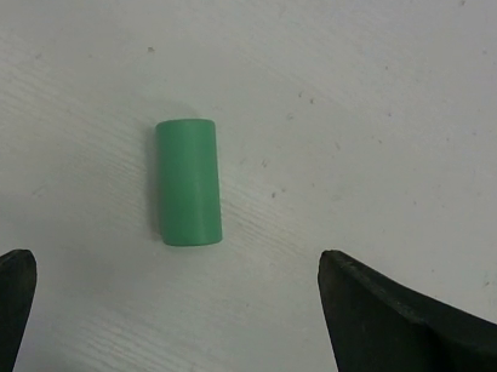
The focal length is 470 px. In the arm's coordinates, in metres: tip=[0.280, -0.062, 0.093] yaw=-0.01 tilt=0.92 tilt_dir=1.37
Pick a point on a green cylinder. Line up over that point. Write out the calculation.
Green cylinder: at (188, 181)
Where the gripper would land: (130, 263)
Error right in the image ≈ 0.023 m
Error up in the image ≈ 0.040 m
Image right, in the arm's axes = (cos(yaw), sin(yaw)) = (cos(-0.01), sin(-0.01)) = (1.000, -0.010)
Image up, in the arm's axes = (-sin(yaw), cos(yaw)) = (0.010, 1.000)
Move = error right × image right + error up × image up = 0.023 × (1.000, -0.010) + 0.040 × (0.010, 1.000) = (0.023, 0.040) m
Target = tip + move = (0.280, -0.062) + (0.023, 0.040) = (0.303, -0.022) m
Distance to move = √(0.023² + 0.040²) = 0.046 m
Lined up already (within 0.02 m)? 0.046 ≥ 0.02, so no
